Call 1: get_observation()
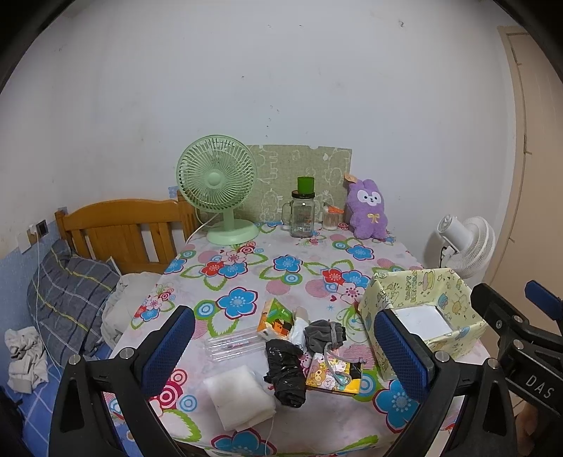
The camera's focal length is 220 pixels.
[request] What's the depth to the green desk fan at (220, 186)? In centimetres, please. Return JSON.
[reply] {"result_cm": 51.4}
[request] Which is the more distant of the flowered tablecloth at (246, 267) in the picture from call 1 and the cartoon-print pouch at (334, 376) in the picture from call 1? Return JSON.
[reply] {"result": "flowered tablecloth"}
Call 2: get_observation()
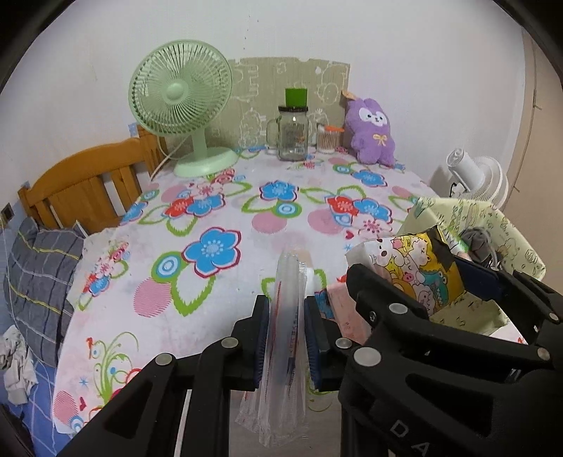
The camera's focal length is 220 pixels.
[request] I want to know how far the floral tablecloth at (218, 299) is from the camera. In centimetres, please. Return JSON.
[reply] {"result_cm": 22.6}
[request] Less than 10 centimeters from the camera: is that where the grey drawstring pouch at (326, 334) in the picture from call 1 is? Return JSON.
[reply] {"result": false}
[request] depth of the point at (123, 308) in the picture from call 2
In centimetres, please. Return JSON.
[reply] {"result_cm": 20.5}
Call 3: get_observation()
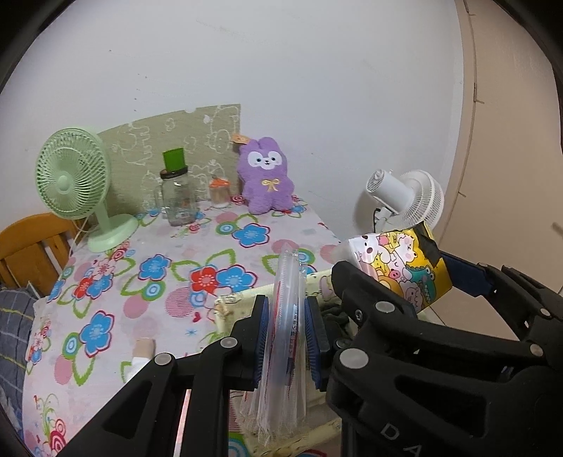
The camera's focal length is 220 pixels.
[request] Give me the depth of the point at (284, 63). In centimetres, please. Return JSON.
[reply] {"result_cm": 45.3}
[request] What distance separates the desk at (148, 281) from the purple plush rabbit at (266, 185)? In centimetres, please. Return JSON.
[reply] {"result_cm": 34.8}
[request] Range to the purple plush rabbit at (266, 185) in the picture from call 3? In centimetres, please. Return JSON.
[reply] {"result_cm": 52.0}
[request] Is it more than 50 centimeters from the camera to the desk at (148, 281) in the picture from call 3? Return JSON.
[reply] {"result": false}
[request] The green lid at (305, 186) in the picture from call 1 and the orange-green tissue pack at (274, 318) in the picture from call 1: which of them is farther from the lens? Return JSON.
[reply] {"result": "green lid"}
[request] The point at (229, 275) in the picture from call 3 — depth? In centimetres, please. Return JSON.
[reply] {"result_cm": 36.3}
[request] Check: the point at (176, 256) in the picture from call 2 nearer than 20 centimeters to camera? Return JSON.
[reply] {"result": false}
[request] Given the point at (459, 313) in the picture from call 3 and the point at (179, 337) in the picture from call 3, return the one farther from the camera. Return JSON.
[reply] {"result": "point at (459, 313) in the picture from call 3"}
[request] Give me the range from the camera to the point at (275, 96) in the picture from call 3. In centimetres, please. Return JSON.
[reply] {"result_cm": 51.0}
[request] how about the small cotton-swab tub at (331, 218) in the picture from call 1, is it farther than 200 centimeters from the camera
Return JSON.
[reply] {"result": false}
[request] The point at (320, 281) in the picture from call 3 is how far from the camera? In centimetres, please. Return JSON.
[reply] {"result_cm": 23.1}
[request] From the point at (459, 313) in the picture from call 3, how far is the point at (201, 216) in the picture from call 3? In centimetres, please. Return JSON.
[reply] {"result_cm": 136.5}
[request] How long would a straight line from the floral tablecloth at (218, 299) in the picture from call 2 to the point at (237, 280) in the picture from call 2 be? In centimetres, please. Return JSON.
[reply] {"result_cm": 3.2}
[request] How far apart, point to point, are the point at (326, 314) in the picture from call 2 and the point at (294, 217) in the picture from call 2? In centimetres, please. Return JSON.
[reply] {"result_cm": 16.9}
